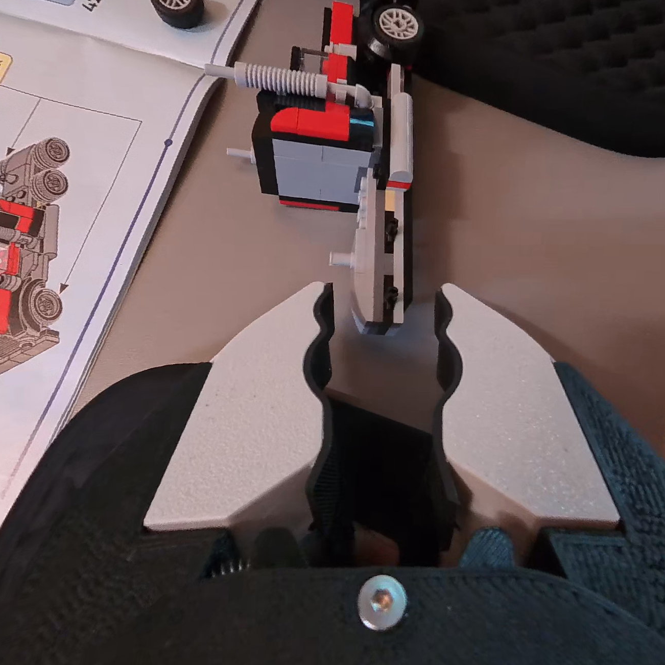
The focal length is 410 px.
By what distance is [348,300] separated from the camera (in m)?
0.163

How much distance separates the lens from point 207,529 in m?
0.065

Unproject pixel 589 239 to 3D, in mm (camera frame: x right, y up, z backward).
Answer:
(113, 41, -165)

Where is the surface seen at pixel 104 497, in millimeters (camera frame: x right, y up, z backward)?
(-35, -26, -72)

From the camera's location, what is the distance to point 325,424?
0.260ft

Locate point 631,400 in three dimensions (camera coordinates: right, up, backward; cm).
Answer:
(11.8, -2.7, -14.8)

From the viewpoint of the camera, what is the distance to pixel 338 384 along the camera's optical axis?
155 mm

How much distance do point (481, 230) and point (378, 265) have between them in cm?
6.4

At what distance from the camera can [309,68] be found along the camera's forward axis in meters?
0.150

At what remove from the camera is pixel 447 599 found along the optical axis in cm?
4.9

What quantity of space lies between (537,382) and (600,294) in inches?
4.19

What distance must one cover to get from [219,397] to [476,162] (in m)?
0.153

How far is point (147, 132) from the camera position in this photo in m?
0.180

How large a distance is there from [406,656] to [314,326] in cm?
7.2

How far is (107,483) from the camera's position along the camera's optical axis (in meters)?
0.074

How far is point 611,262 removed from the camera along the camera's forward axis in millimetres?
162

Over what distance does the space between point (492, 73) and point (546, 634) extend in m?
0.202
